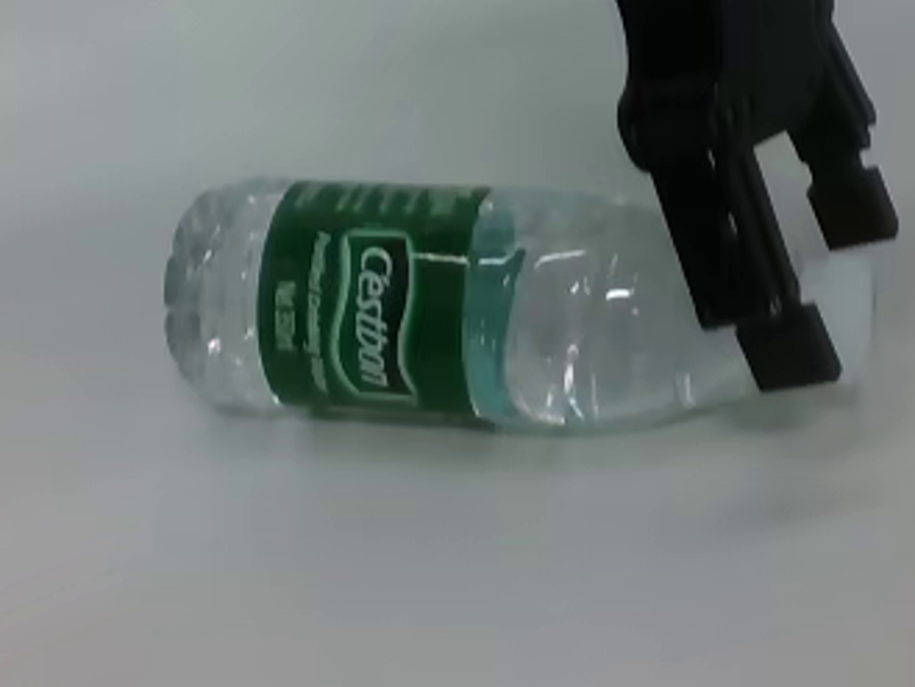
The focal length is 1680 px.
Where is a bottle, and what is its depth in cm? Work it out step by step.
Pixel: (449, 304)
Endpoints: (456, 417), (466, 190)
Apparent size = √((466 − 456)² + (417 − 190)²) = 227 px
Actual size ≈ 5.7 cm
Depth = focal length × actual size ÷ apparent size = 1680 × 5.7 ÷ 227 = 42.2 cm
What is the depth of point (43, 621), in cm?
40.0
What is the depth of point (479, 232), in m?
0.417
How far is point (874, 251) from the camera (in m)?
0.485
